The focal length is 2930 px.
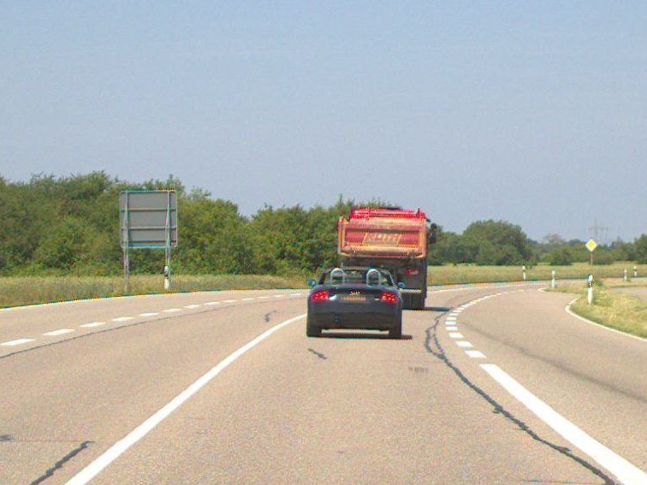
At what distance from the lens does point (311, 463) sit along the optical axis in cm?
2073

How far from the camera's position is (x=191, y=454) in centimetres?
2149

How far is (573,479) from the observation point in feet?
64.2

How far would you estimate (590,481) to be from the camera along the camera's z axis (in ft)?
63.8

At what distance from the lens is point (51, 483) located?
1847 centimetres

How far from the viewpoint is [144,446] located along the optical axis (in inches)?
880

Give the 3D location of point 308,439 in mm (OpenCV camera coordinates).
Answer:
(-124, 1584, 23713)

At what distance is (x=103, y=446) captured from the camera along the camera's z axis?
73.0 feet

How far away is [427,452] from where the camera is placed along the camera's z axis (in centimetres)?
2204

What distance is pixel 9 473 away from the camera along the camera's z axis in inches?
754
